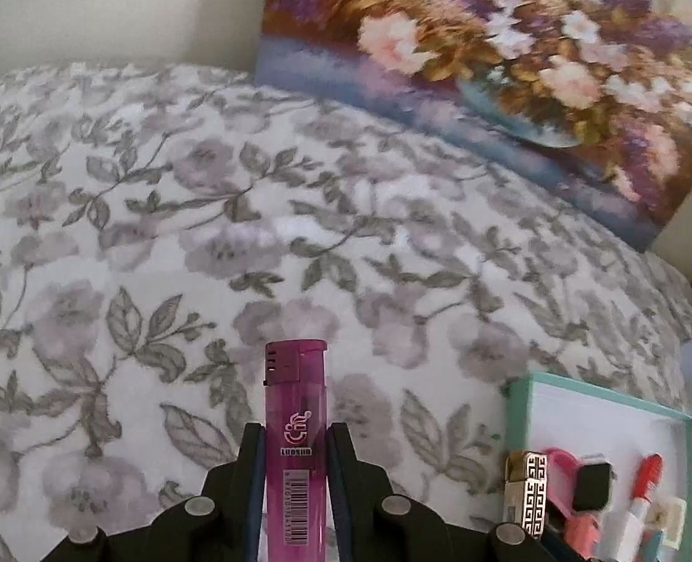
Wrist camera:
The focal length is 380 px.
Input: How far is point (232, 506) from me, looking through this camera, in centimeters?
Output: 7.0 centimeters
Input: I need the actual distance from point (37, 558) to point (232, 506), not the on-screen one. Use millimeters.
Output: 199 millimeters
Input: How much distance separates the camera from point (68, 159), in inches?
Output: 11.7 inches
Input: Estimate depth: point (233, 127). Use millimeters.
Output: 360 millimeters
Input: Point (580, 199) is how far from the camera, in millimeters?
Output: 432 millimeters
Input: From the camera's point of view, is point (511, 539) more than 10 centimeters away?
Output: no
